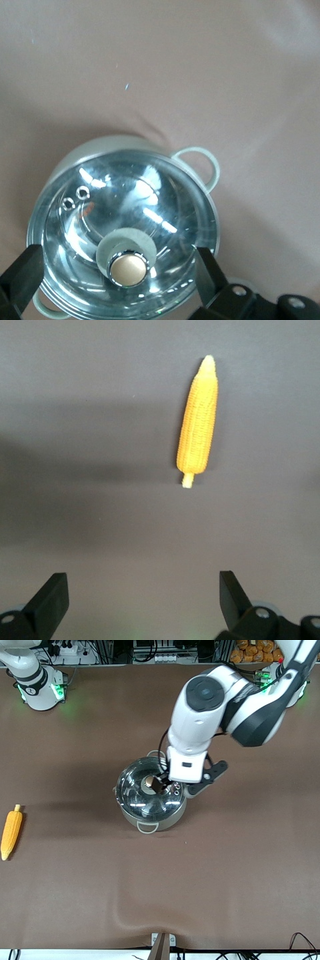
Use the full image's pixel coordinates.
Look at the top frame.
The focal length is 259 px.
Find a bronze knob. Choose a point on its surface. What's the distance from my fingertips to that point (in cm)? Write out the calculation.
Where the fingertips would meet: pixel (120, 260), depth ≈ 16.4 cm
Bronze knob: pixel (128, 268), depth ≈ 26.4 cm
Forward = object depth - fingertip depth = 26.4 - 16.4 = 10.0 cm
Right of the fingertips ≈ 0.2 cm
Down from the fingertips ≈ 4.6 cm
Total distance = sqrt(forward^2 + right^2 + down^2) = sqrt(10.0^2 + 0.2^2 + 4.6^2) = 11.0 cm
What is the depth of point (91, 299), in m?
0.34
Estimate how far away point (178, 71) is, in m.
0.42
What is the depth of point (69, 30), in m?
0.39
